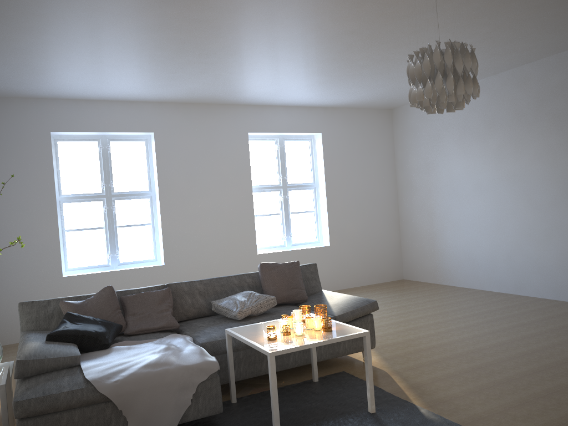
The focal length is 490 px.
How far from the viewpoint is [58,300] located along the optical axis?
12.3 feet

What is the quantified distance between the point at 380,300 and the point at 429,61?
448 cm

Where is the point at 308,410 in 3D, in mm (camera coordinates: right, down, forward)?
(152, 1196, 3098)

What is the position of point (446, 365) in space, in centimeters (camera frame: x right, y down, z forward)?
(125, 111, 376)

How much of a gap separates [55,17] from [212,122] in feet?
10.5

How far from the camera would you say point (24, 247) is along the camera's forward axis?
18.5ft

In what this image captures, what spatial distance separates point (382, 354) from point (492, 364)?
87 centimetres

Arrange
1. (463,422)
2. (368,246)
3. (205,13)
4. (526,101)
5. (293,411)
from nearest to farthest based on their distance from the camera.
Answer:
(463,422) < (293,411) < (205,13) < (526,101) < (368,246)

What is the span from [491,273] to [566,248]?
3.68ft

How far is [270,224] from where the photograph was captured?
7313mm

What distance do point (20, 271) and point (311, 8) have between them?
433cm

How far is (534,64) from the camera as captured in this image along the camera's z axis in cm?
573

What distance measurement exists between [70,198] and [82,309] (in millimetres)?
2803

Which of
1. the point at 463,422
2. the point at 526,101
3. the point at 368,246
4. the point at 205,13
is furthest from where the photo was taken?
the point at 368,246

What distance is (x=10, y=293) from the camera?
18.2 ft

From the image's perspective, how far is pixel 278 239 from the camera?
737cm

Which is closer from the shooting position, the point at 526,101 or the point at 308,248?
the point at 526,101

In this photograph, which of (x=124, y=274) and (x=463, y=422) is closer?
(x=463, y=422)

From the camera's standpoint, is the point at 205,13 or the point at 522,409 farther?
the point at 205,13

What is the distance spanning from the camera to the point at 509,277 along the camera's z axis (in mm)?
6262

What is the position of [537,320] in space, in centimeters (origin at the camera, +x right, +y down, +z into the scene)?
(251, 99, 486)

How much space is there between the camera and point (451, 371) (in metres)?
3.61

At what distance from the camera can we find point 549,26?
4546 millimetres
